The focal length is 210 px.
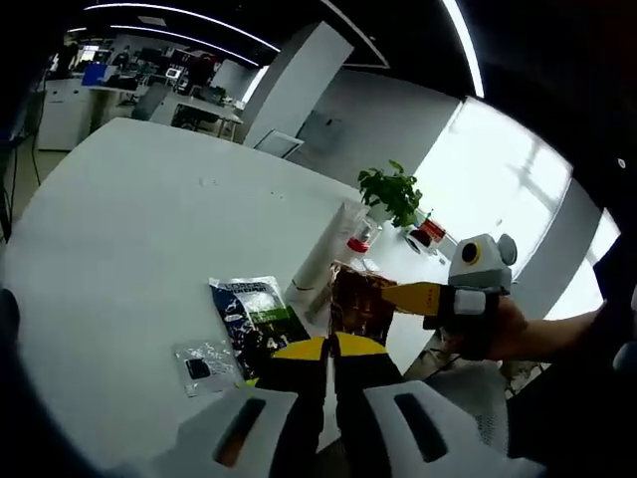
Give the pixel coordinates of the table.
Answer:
(130, 229)

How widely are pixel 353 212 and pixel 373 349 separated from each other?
210mm

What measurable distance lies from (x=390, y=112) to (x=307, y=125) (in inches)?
64.73

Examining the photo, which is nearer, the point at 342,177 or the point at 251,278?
the point at 251,278

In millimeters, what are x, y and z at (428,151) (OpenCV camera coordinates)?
(1353, -1111, 2297)

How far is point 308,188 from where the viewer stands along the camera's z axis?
940mm

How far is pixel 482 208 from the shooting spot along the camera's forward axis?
74.69 inches

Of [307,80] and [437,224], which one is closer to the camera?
[437,224]

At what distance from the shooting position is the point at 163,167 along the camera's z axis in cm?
42.2

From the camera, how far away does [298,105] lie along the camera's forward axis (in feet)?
8.502

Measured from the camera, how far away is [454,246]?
2.103m

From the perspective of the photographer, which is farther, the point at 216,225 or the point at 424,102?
the point at 424,102

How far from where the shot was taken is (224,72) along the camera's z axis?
3.882 m

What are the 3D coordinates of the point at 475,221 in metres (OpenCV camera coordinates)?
(1.750, -0.193, 1.956)

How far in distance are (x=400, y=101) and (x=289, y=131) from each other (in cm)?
176.6

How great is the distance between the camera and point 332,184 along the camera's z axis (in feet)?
4.564

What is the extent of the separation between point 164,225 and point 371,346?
37.1 centimetres

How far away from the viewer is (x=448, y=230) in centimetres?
218.0
